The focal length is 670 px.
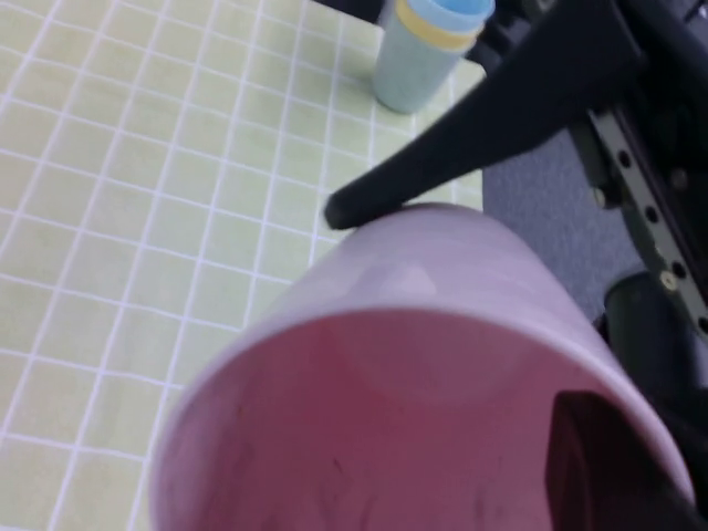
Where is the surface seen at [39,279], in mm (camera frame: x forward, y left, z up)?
(450, 210, -5)

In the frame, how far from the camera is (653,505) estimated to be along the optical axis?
0.251 feet

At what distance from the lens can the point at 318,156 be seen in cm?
59.8

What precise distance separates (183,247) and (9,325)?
0.416 feet

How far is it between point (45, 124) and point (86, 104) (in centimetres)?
3.8

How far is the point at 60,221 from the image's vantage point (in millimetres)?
479

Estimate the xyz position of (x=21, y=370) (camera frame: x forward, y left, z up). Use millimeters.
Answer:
(416, 205, -60)

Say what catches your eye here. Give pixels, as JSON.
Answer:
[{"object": "blue-and-yellow tumbler", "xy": [426, 50]}, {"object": "cup", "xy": [443, 366]}]

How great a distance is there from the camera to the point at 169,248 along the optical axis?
1.627 feet

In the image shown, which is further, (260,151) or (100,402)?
(260,151)

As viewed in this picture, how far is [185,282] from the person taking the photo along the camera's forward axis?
0.484 metres

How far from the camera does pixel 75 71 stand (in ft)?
1.828

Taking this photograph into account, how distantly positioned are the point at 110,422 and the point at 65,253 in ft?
0.414

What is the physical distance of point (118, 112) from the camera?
548 mm

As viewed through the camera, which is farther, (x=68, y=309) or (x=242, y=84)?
(x=242, y=84)

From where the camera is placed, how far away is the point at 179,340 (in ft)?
1.507

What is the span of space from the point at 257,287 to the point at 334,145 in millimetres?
177
